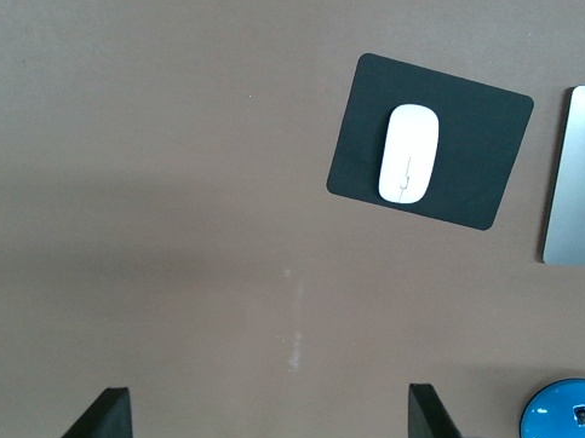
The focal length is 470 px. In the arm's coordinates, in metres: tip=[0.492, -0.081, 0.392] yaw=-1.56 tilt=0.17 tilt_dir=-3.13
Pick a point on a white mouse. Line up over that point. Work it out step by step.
White mouse: at (412, 132)
Spot straight below the gripper: (292, 182)
Gap right in the picture ~ 0.134 m
Gap up in the picture ~ 0.058 m
Picture right, in the arm's axes = (cos(yaw), sin(yaw)) = (cos(-1.56), sin(-1.56)) = (0.011, -1.000)
Picture up, in the arm's axes = (-sin(yaw), cos(yaw)) = (1.000, 0.011)
Move = gap right * picture right + gap up * picture up = 0.134 * (0.011, -1.000) + 0.058 * (1.000, 0.011) = (0.059, -0.133) m
Goal = tip + move = (0.492, -0.081) + (0.059, -0.133) = (0.551, -0.214) m
Length of the move = sqrt(0.059**2 + (-0.133)**2) = 0.145 m
Lined up to begin with (within 0.02 m)? 0.145 >= 0.02, so no
